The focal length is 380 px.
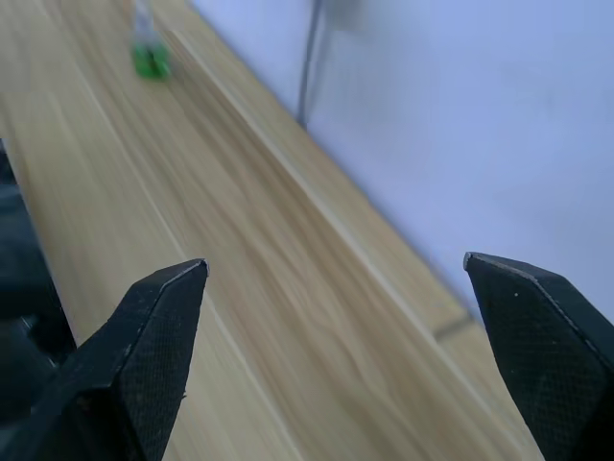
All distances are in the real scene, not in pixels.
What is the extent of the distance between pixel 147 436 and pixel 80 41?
551mm

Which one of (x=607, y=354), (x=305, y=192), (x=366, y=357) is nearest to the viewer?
(x=607, y=354)

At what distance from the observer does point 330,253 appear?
0.342 meters

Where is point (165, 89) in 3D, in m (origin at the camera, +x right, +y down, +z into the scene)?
(-0.165, -0.163, 0.435)

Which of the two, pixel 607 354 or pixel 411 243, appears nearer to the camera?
pixel 607 354

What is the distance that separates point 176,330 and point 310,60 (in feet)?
1.348

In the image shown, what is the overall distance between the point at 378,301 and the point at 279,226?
0.112 metres

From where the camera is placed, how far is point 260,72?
52.1 centimetres

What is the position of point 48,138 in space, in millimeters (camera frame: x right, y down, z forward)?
(-261, -92, 374)

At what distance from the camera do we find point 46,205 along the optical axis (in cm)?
33.2

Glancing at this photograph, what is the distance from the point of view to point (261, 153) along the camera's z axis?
399mm

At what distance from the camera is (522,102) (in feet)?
0.851

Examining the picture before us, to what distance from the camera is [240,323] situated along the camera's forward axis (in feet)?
0.964

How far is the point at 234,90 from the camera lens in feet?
1.479

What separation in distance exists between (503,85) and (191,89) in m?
0.335

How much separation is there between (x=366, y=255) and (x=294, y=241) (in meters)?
0.068

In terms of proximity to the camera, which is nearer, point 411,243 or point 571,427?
point 571,427

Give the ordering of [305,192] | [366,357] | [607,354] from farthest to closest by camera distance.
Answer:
[305,192] → [366,357] → [607,354]

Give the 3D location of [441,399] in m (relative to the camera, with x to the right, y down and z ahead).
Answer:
(0.104, 0.130, 0.285)

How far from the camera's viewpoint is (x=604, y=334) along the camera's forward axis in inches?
2.45

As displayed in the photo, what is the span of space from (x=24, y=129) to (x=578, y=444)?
0.480m

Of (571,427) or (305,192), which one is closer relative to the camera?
(571,427)

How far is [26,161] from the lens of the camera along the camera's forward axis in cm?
35.6
